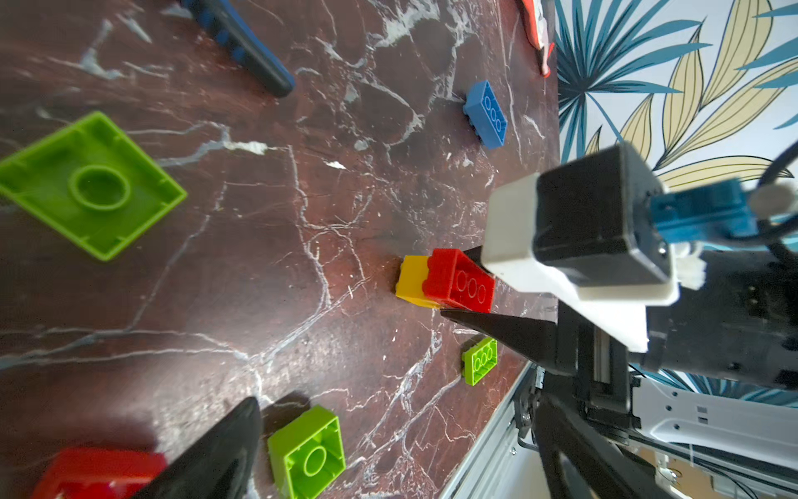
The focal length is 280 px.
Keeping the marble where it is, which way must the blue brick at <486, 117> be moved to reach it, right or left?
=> left
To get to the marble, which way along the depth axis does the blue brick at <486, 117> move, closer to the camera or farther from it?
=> closer
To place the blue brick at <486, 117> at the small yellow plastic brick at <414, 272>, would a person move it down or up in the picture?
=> down
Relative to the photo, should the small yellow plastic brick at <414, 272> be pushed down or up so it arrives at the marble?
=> up
